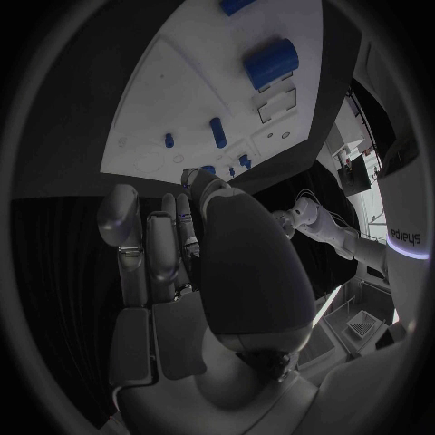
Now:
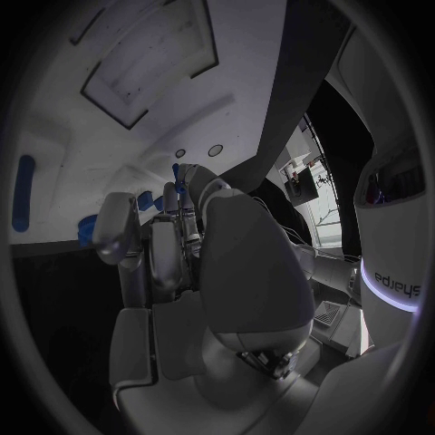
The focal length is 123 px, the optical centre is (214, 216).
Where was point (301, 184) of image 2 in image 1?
[354, 172]
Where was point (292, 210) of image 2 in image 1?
[343, 199]
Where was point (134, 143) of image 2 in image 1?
[251, 128]
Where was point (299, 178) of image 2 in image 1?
[352, 166]
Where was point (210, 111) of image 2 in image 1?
[286, 117]
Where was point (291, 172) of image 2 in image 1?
[344, 158]
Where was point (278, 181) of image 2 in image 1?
[331, 167]
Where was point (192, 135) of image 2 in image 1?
[276, 127]
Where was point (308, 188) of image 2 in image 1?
[361, 178]
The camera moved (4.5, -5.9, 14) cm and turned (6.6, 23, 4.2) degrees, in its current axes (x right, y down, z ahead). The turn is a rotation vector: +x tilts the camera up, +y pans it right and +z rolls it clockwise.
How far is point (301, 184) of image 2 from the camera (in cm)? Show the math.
In image 1: (354, 172)
Lens distortion: too large to triangulate
Estimated depth ≈ 140.6 cm
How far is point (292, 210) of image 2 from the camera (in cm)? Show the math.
In image 1: (343, 199)
Lens distortion: too large to triangulate
Estimated depth ≈ 137.7 cm
